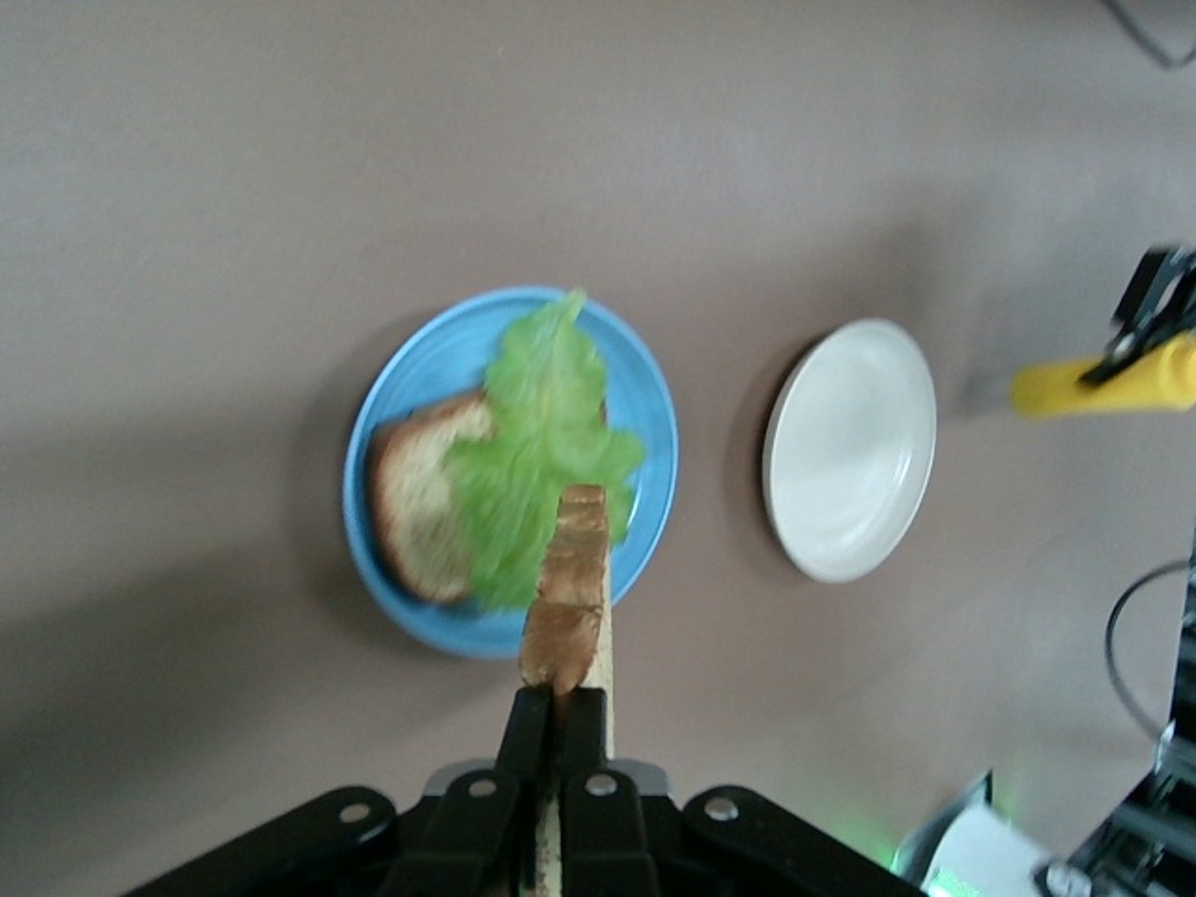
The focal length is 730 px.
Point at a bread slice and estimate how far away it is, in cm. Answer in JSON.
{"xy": [413, 509], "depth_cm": 37.1}
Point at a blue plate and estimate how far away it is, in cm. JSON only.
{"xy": [441, 363], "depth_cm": 37.7}
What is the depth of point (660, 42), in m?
0.427
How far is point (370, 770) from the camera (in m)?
0.399
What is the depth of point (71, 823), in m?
0.320
